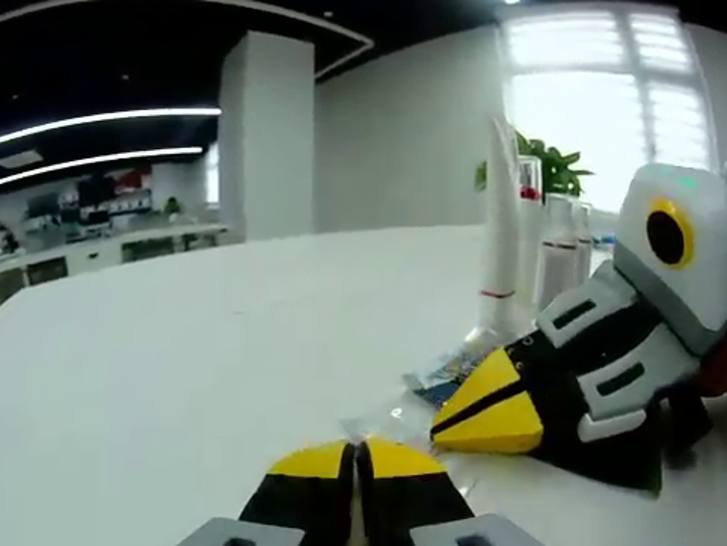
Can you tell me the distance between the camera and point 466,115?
2.449 m

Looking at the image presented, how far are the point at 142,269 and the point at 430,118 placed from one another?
9.144 feet

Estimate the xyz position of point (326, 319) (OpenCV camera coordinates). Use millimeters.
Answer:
(-35, 44, 303)

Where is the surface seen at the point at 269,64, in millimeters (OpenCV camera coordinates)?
(-818, -1895, 2350)

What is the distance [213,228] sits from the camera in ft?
7.815

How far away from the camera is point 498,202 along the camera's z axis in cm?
24.3

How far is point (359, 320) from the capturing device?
29.9 centimetres

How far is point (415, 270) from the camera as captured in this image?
514 millimetres

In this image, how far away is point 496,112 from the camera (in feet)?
7.385

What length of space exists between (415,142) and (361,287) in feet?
9.201

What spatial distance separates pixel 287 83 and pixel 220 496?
3083mm

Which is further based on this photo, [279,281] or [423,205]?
[423,205]

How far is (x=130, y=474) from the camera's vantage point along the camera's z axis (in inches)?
3.79

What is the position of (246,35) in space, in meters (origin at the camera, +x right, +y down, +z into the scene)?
(-1.019, -2.178, 2.172)

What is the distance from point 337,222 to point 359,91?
160.0 cm

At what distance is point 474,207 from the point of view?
2.569 meters

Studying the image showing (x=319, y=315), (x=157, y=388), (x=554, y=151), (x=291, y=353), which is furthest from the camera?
(x=554, y=151)

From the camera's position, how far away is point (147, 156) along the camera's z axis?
13.193 feet

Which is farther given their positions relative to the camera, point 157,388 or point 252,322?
point 252,322

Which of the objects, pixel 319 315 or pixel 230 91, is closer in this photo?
pixel 319 315

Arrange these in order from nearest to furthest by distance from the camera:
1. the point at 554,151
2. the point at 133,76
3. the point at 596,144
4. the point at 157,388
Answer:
the point at 157,388, the point at 554,151, the point at 596,144, the point at 133,76

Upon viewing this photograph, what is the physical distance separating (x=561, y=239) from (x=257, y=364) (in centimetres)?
25.0

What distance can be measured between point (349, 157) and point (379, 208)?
763 mm
